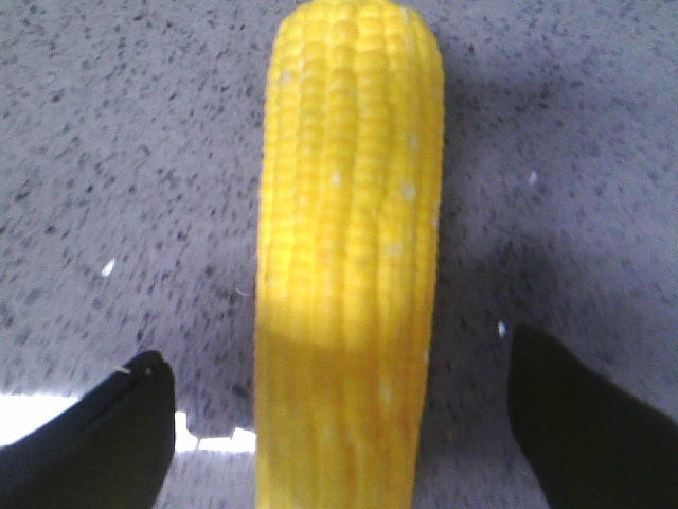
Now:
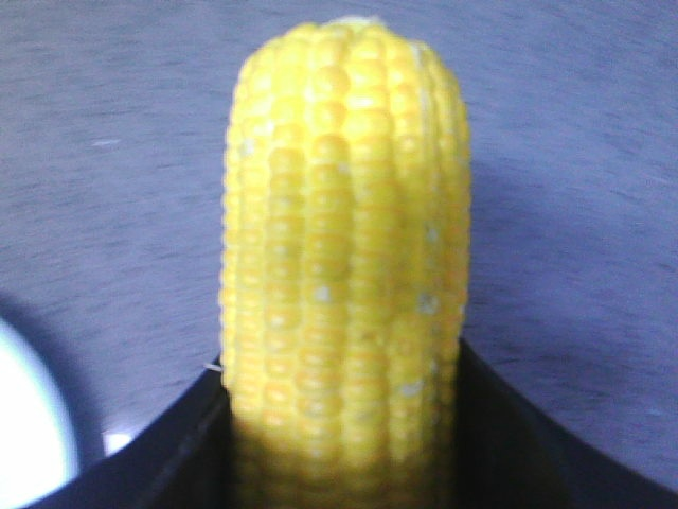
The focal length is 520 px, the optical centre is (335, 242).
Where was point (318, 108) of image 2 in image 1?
moved
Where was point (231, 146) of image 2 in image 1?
moved
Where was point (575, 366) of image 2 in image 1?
hidden
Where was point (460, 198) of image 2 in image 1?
moved
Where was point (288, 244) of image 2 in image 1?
moved
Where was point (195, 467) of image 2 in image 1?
on the gripper
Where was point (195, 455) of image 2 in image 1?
on the gripper
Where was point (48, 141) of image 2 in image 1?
out of view
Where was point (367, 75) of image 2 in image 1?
moved
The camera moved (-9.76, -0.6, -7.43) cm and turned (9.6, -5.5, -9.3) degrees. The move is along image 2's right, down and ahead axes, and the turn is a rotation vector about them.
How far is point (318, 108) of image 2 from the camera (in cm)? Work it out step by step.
Match in image 1: it moved, so can't triangulate
Estimated depth ≈ 8.5 cm
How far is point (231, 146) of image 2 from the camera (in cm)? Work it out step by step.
Match in image 1: it moved, so can't triangulate
Estimated depth ≈ 9.4 cm
